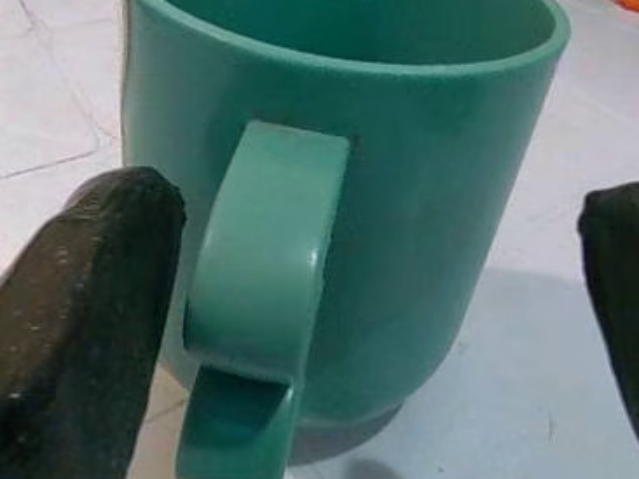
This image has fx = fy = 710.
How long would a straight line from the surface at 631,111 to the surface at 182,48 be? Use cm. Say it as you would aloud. Twenty-eight centimetres.
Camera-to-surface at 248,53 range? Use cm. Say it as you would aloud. Ten centimetres.
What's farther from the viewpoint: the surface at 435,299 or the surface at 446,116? The surface at 435,299.
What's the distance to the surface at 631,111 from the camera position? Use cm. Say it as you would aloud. Thirty-three centimetres.
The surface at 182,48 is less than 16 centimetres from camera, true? Yes.
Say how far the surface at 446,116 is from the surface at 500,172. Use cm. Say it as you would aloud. Two centimetres.
